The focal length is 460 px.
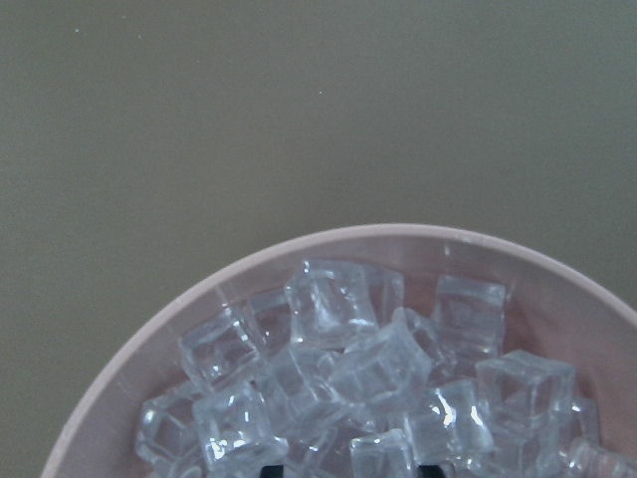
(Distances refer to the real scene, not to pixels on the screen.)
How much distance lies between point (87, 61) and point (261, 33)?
0.092 meters

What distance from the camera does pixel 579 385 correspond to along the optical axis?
0.156 metres

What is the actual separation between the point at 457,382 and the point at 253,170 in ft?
0.456

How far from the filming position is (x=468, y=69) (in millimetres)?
242

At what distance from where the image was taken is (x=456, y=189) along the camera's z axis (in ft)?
0.763

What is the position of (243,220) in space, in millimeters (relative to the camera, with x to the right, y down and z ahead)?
(-37, -10, 229)

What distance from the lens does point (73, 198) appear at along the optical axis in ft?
0.754

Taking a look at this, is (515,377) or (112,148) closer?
(515,377)

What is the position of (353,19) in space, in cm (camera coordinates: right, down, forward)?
(1.9, -11.8, 24.6)

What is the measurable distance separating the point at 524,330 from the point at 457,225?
3.19 inches

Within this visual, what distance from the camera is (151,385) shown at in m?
0.146

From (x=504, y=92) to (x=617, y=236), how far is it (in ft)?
0.303

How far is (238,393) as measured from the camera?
0.151 m

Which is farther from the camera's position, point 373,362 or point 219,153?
point 219,153

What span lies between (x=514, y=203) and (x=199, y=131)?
163mm

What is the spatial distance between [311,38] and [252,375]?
0.178 meters

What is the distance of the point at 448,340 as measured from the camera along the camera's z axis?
6.29 inches

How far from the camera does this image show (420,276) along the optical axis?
15.5cm

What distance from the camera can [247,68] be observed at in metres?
0.241

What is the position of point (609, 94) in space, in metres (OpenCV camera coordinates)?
(0.152, -0.077, 0.241)
